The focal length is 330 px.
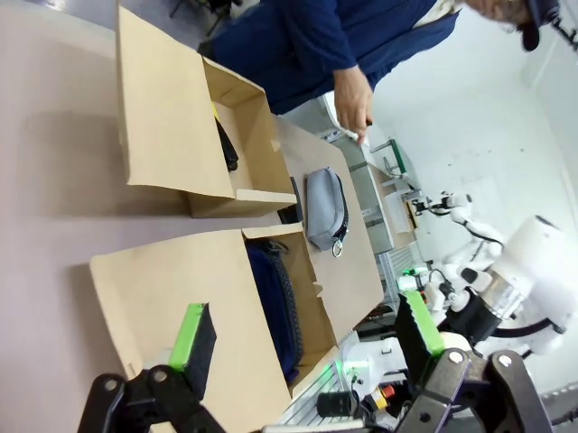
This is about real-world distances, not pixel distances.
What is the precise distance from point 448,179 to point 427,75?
1063mm

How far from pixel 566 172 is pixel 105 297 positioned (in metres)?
3.688

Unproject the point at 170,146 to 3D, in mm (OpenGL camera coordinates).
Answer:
(-126, 79, -327)

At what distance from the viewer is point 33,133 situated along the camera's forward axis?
0.277 m

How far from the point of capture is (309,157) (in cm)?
92.9

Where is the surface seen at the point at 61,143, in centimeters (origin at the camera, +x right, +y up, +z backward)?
(-26.3, 9.0, -30.9)

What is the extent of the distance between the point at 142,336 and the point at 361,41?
65.8 centimetres

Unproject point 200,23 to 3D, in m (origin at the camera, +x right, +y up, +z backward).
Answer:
(-0.575, 1.294, -1.824)

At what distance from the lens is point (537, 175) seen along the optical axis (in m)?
2.570

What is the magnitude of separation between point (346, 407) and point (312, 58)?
2.902 feet

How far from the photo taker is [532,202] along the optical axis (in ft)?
8.509

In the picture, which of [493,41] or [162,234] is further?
[493,41]

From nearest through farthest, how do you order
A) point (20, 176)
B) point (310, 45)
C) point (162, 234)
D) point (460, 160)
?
1. point (20, 176)
2. point (162, 234)
3. point (310, 45)
4. point (460, 160)

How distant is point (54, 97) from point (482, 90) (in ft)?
12.002

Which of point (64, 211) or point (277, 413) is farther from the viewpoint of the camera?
point (277, 413)

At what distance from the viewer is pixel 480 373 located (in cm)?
8.7

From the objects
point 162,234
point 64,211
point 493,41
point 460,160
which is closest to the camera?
point 64,211

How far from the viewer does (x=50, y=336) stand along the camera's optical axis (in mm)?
245

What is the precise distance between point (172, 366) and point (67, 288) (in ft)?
0.879

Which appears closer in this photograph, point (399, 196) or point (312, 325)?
point (312, 325)

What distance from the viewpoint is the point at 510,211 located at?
2705mm

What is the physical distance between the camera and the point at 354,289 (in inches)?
36.85

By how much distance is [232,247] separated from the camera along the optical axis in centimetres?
40.0
